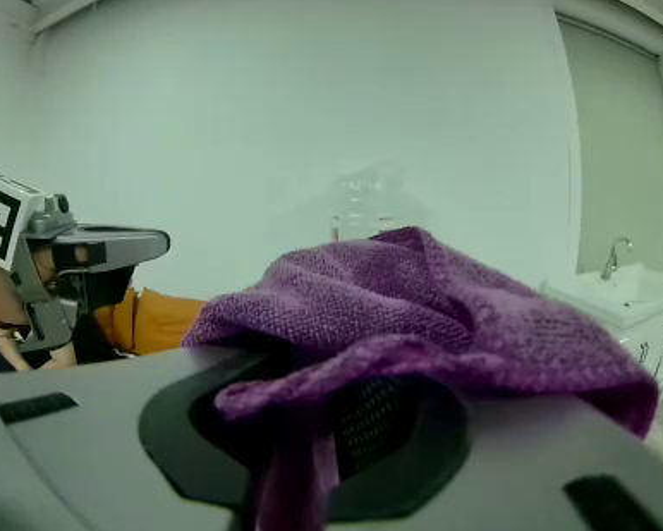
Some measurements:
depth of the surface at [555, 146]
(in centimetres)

111.1 centimetres

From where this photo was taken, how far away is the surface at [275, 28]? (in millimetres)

1022 millimetres

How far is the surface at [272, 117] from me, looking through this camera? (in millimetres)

1148 millimetres

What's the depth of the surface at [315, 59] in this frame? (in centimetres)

106.2 centimetres

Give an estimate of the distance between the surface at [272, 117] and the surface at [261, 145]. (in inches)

6.1 inches

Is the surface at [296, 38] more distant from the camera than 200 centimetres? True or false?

false

